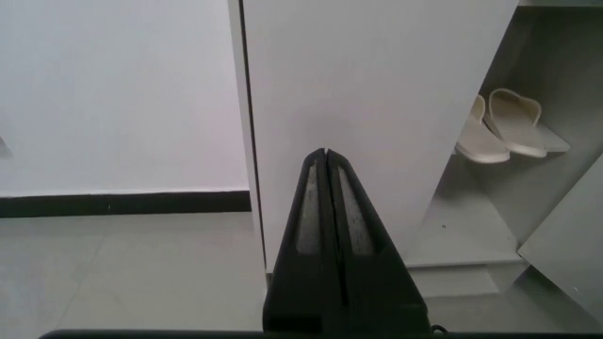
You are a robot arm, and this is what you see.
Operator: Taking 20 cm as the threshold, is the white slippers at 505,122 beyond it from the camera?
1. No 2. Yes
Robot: 2. Yes
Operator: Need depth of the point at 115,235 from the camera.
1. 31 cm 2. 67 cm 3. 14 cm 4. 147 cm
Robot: 2. 67 cm
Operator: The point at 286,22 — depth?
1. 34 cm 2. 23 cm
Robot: 2. 23 cm
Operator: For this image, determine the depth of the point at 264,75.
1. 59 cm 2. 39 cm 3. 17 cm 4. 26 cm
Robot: 4. 26 cm
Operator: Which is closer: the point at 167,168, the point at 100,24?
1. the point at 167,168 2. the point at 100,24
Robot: 2. the point at 100,24
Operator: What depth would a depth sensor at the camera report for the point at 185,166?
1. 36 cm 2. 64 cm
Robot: 2. 64 cm
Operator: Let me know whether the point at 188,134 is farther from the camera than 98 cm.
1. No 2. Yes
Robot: 1. No
